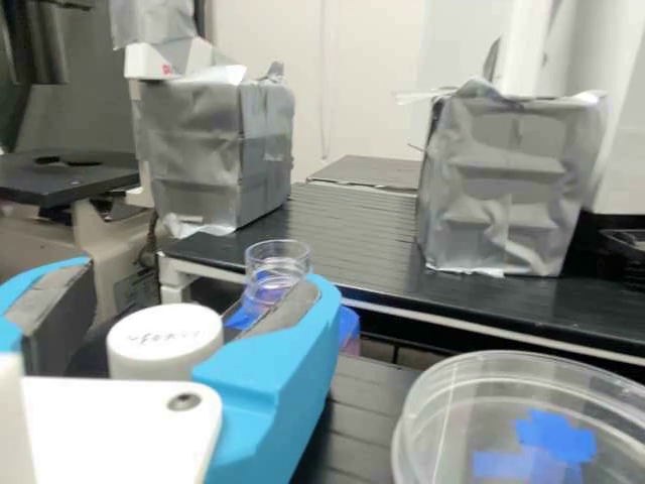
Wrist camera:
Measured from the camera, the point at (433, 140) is 0.302 m away.
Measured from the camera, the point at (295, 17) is 1.109 m away.
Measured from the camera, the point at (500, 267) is 0.298 m away.
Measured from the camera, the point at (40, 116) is 1.016 m away.
